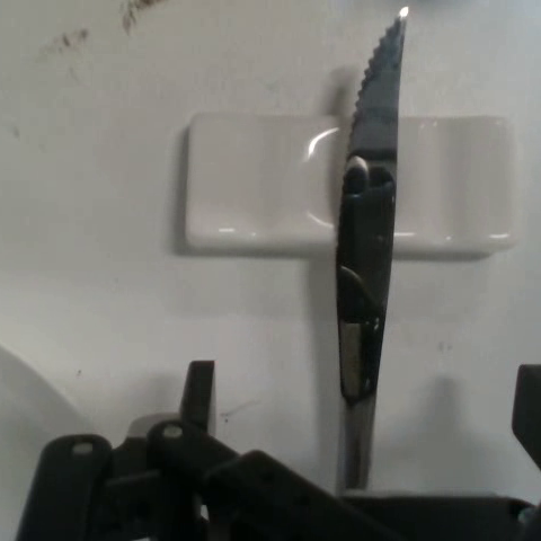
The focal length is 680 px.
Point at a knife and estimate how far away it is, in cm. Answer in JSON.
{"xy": [365, 231], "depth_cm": 20.2}
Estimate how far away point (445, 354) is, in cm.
21.7
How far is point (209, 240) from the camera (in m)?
0.203
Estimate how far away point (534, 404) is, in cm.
16.1
